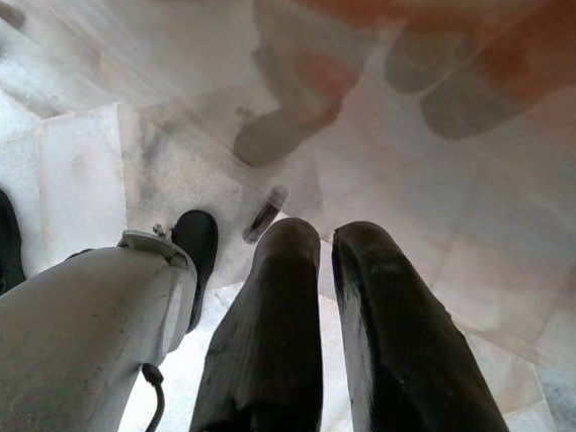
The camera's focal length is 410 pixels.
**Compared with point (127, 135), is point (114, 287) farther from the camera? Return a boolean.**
false

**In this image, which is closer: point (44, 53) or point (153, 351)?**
point (153, 351)

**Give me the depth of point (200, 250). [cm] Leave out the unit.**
62

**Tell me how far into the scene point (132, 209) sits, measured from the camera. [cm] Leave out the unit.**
65

